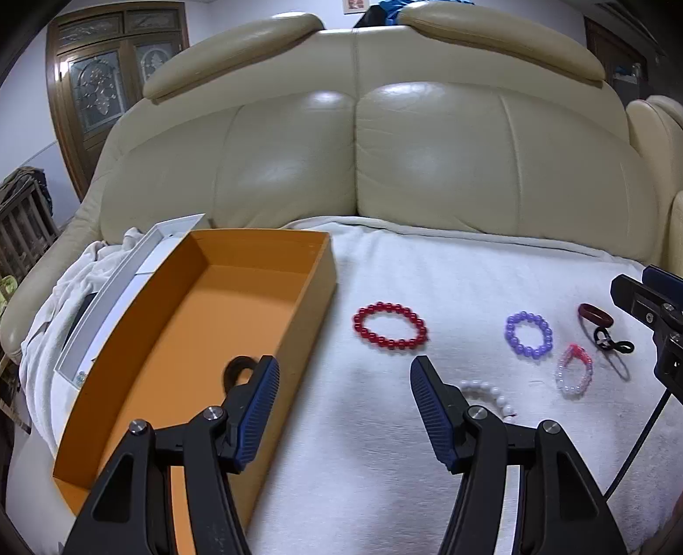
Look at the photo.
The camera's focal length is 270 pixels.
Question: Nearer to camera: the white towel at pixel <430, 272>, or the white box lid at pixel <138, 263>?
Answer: the white towel

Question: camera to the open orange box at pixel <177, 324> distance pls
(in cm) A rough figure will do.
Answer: about 27 cm

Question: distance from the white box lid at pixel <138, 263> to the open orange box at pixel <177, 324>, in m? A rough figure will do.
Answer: about 0.21 m

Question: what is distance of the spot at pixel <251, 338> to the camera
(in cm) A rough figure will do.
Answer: about 25 cm

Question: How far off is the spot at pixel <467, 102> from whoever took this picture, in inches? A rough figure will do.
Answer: about 13 in

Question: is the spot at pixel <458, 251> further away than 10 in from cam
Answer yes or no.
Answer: yes

